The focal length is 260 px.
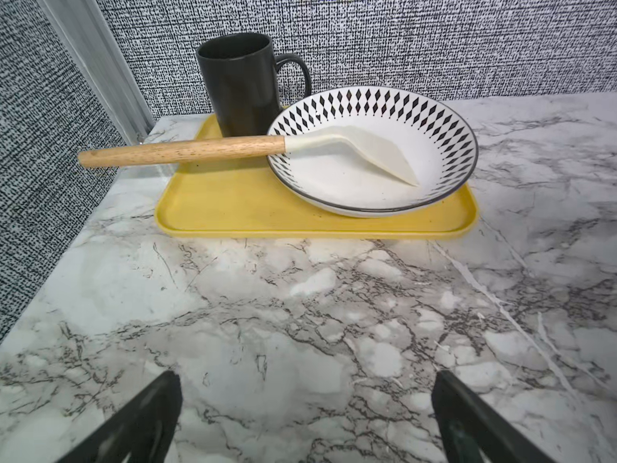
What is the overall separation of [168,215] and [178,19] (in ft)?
0.912

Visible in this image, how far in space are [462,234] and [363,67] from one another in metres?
0.283

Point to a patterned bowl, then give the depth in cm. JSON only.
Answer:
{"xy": [363, 100], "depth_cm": 32.3}

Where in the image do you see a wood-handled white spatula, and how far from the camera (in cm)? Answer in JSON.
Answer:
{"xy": [183, 150], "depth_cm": 24.6}

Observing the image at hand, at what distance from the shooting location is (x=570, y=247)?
0.218 m

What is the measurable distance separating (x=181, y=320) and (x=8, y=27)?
0.364 meters

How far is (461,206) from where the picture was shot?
0.801 ft

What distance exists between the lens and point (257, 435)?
0.147 meters

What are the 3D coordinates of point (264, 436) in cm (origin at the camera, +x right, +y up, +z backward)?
(-2.6, -11.1, -14.6)

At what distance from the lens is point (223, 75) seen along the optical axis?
0.824 feet

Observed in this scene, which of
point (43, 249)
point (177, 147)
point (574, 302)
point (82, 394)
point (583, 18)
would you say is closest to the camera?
point (82, 394)

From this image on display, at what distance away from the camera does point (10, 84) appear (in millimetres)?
272

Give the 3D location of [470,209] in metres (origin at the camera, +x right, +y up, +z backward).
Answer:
(0.145, 0.018, -0.238)

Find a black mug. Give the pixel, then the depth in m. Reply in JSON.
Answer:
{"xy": [240, 80], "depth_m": 0.254}

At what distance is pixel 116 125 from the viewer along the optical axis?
0.381 m

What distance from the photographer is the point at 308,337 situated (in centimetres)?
17.9

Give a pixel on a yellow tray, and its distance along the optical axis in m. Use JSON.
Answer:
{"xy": [236, 200], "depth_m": 0.258}

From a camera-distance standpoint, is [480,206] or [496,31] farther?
[496,31]

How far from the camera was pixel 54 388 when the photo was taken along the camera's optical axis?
6.42 inches

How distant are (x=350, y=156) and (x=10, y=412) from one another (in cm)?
31.7

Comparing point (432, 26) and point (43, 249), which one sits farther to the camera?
point (432, 26)
